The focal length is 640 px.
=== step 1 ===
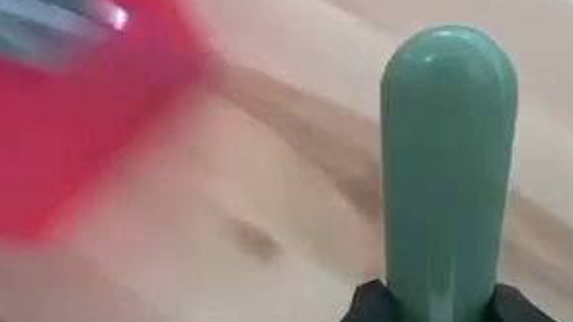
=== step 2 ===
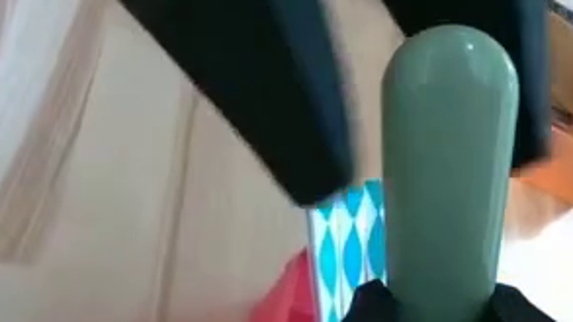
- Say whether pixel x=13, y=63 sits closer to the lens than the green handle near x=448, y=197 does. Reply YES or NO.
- NO
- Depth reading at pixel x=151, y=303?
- About 32 cm
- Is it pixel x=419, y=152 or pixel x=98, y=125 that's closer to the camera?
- Pixel x=419, y=152
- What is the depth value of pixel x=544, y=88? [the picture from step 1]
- About 21 cm
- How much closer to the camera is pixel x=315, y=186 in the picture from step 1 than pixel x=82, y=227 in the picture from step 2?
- 9 cm
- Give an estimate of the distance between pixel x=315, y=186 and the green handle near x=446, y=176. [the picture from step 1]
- About 14 cm
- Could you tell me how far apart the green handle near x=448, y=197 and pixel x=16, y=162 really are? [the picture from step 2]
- About 28 cm
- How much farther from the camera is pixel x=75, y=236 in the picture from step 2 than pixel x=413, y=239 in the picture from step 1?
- 22 cm
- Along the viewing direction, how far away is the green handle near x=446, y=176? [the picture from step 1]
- About 9 cm
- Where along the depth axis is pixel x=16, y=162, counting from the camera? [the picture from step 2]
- About 32 cm
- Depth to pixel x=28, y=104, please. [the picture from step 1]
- About 29 cm
